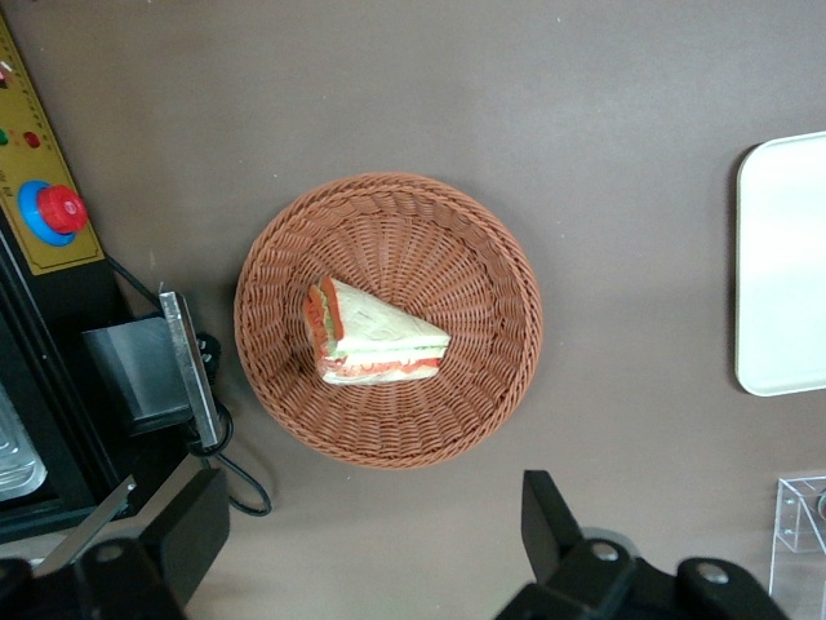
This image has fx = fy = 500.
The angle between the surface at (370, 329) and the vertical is 14°.
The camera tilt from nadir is 15°.
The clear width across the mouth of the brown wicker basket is 27.5 cm.
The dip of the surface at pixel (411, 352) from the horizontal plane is 49°.
